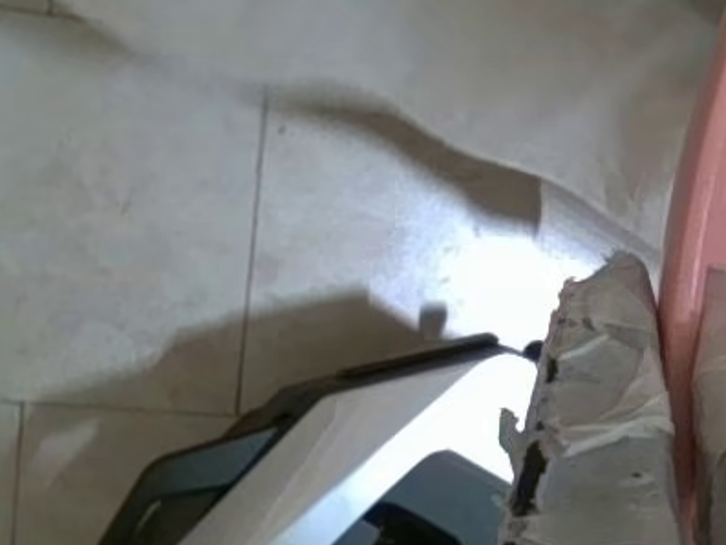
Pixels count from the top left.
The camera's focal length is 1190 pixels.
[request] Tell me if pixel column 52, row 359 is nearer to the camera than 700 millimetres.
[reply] Nope
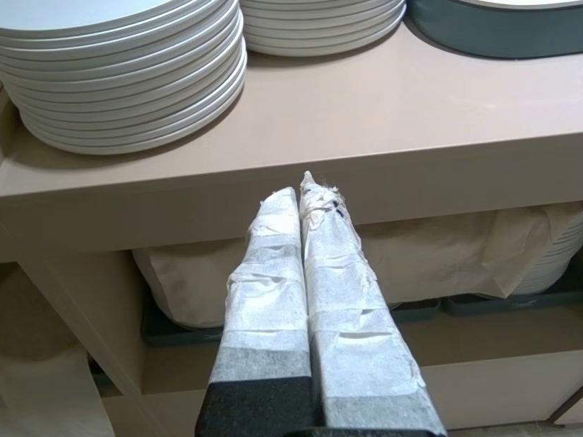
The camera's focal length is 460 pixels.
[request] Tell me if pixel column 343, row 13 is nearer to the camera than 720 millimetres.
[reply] Yep
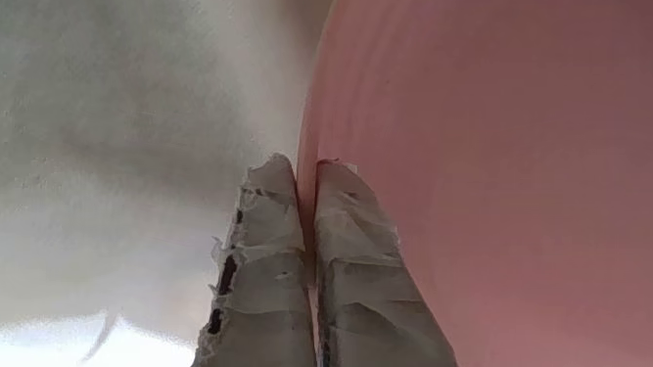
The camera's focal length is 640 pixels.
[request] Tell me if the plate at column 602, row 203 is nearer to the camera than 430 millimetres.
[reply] Yep
